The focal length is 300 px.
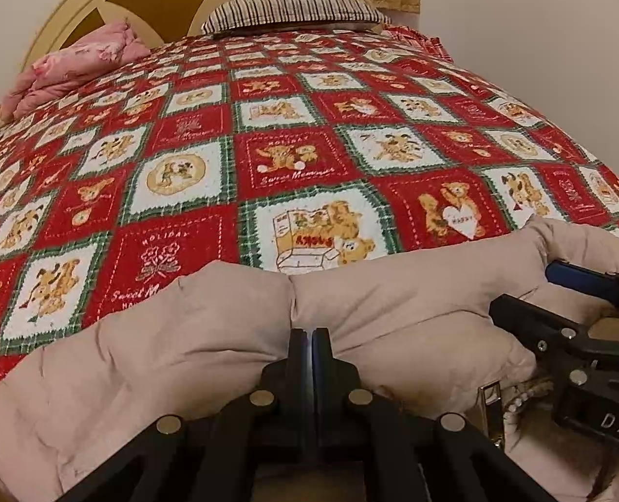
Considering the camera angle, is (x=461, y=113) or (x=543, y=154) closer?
(x=543, y=154)

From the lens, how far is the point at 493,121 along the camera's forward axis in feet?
1.105

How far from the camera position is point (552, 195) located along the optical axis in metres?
0.222

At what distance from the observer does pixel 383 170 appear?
0.229 m

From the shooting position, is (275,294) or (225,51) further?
(225,51)

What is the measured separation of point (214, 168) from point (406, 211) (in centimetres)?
15.5

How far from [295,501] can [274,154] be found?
238mm

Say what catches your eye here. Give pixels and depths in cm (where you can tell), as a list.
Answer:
- pink blanket [77,66]
- striped pillow [291,10]: 79.9 cm
- beige puffer jacket [399,295]: 13.7 cm

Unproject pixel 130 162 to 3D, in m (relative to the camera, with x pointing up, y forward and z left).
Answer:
(0.090, 0.253, 0.178)

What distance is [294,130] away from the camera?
0.902 feet

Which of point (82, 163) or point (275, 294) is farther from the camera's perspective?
point (82, 163)

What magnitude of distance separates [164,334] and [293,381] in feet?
0.217

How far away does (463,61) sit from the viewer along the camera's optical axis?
1216 millimetres

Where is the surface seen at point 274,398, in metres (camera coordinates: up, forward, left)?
(-0.040, 0.075, 0.009)

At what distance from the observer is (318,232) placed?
0.181 meters

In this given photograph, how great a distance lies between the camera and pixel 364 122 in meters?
0.292

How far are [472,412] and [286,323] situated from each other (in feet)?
0.295

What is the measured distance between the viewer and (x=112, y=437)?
3.38 inches
